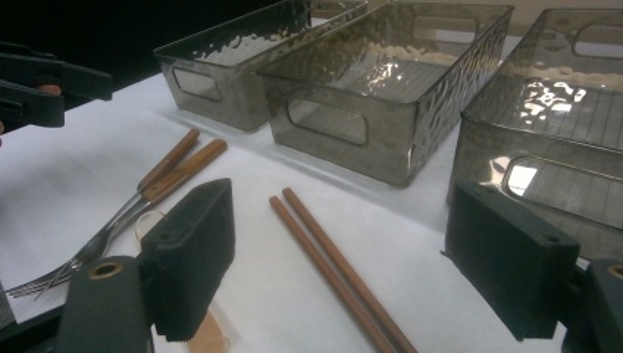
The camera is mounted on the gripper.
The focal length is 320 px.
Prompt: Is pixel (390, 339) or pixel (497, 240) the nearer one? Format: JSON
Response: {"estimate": "pixel (497, 240)"}

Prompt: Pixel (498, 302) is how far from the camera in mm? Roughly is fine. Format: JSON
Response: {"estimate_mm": 75}

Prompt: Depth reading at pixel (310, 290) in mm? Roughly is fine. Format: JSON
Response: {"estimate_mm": 200}

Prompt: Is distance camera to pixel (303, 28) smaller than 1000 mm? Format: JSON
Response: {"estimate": true}

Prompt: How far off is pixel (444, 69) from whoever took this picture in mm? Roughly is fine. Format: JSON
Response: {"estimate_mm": 420}

